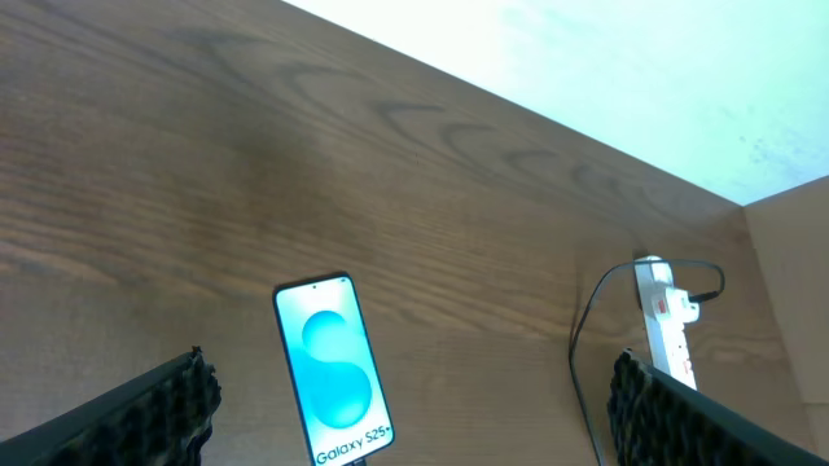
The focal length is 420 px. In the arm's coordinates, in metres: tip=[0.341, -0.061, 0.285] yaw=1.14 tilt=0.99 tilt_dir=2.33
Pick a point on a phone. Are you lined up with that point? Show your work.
Phone: at (338, 388)
Going straight down, the gripper lands at: (228, 410)
Error right in the image ~ 0.084 m
Error up in the image ~ 0.020 m
Image right, in the arm's axes = (cos(yaw), sin(yaw)) = (cos(1.14), sin(1.14)) = (0.418, 0.909)
Image up, in the arm's axes = (-sin(yaw), cos(yaw)) = (-0.909, 0.418)
Move = error right * image right + error up * image up = 0.084 * (0.418, 0.909) + 0.020 * (-0.909, 0.418) = (0.017, 0.085) m
Target = tip + move = (0.341, -0.061) + (0.017, 0.085) = (0.358, 0.024) m
Distance to move = sqrt(0.017**2 + 0.085**2) = 0.087 m
Lined up (within 0.02 m)? 0.087 >= 0.02, so no
